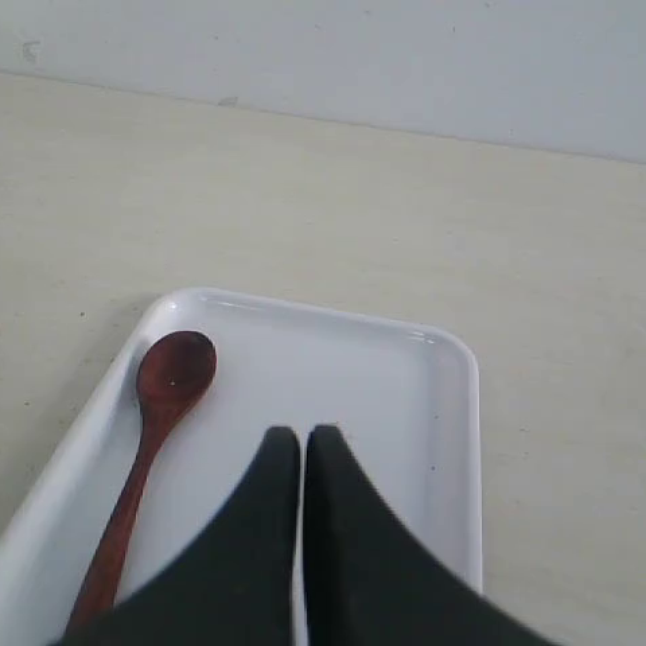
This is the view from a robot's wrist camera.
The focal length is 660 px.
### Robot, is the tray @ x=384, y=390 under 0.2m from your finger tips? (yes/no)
No.

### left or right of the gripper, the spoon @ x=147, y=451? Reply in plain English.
Left, no doubt.

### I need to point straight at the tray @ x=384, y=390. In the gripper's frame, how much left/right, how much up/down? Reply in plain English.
It's 0.044m right and 0.112m down in the gripper's frame.

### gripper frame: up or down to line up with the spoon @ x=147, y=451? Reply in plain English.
It's down.

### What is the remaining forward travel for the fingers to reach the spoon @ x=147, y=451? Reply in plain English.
Approximately 0.176m.

